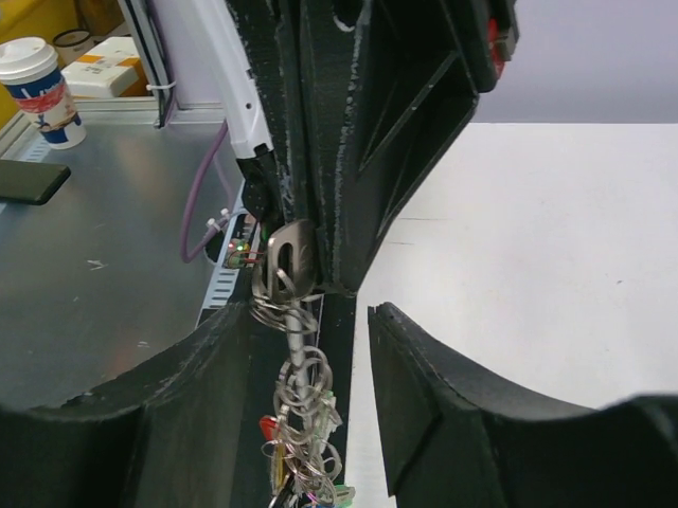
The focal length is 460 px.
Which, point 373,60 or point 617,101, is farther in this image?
point 617,101

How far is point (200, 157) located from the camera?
672 millimetres

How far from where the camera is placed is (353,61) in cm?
12.1

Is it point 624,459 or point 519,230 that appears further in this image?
point 519,230

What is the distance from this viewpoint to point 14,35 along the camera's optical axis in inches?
86.66

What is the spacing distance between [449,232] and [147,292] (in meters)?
0.357

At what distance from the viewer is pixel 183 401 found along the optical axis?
7.4 cm

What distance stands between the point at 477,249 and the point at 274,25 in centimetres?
44.3

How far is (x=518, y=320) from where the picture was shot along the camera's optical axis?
0.467 metres

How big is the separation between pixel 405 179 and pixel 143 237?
48.6 cm

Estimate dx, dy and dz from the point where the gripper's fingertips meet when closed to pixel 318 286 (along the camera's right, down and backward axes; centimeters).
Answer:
(0.3, -0.9, 0.1)

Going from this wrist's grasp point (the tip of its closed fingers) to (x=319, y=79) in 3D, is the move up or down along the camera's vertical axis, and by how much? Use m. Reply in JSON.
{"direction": "up", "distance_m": 0.067}

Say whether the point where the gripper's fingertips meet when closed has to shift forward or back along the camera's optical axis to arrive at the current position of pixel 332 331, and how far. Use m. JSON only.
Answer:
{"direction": "forward", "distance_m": 0.320}

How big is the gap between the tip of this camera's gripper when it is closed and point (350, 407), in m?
0.291

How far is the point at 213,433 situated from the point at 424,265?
1.446 feet

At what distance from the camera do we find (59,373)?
0.443 m

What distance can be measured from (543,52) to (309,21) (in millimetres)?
651

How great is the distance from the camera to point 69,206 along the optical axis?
608 millimetres

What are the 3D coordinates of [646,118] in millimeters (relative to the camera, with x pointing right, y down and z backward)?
(470, -208, -723)

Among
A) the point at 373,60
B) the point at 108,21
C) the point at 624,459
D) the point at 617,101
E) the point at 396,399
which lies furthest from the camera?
the point at 108,21

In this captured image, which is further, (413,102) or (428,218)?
(428,218)

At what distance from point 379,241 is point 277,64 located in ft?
0.214

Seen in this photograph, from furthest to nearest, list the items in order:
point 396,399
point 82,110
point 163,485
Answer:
point 82,110, point 396,399, point 163,485

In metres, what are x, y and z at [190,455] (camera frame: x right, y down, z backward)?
(-0.026, 0.035, -0.078)

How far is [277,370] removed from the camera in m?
0.436

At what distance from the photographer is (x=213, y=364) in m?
0.095

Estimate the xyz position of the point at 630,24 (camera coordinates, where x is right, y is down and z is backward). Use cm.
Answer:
(38.6, -30.4, -62.7)
